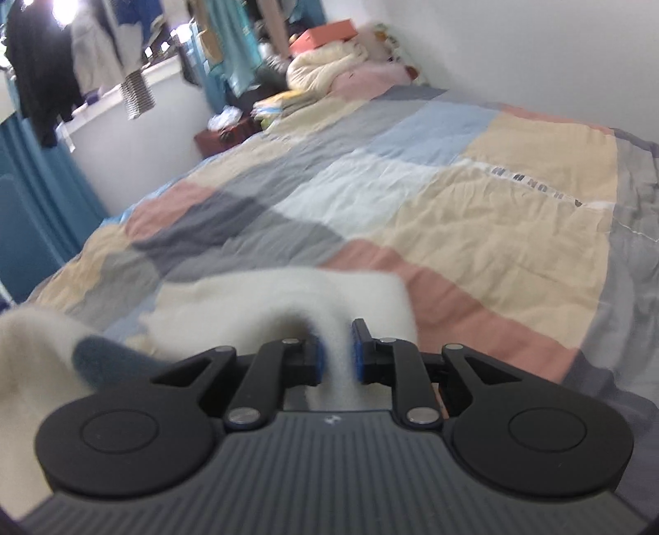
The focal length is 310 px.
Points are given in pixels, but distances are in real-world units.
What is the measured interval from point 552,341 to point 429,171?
0.274 metres

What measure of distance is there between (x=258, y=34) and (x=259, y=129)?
0.587 m

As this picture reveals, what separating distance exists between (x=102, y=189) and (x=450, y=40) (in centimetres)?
232.0

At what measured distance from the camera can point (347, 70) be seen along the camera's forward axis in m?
1.384

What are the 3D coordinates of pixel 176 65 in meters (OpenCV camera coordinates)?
(-1.092, -1.307, 1.610)

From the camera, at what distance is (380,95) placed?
2.329 ft

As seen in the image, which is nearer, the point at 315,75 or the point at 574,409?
the point at 574,409

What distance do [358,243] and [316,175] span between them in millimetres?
188

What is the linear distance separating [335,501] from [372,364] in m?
0.058

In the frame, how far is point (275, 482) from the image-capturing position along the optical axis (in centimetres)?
3.9

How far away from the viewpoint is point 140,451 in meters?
0.039

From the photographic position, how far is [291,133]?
2.120 feet

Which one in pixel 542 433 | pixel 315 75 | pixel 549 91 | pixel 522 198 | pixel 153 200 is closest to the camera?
pixel 542 433

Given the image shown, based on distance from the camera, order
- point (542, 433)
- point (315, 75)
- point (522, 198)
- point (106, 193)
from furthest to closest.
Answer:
point (106, 193) > point (315, 75) > point (522, 198) > point (542, 433)

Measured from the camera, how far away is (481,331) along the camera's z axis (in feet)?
0.654

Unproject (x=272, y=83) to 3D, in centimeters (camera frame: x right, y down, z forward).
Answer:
(-35.8, -99.6, 155.7)

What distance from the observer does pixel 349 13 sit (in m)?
1.520

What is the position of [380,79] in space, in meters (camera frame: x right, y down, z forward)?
(0.216, -0.823, 1.257)

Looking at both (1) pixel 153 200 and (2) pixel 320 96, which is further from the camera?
(2) pixel 320 96

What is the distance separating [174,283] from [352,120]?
0.486 meters

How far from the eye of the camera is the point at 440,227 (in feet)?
0.963

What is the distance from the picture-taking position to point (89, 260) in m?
0.454

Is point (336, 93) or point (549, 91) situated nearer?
point (336, 93)
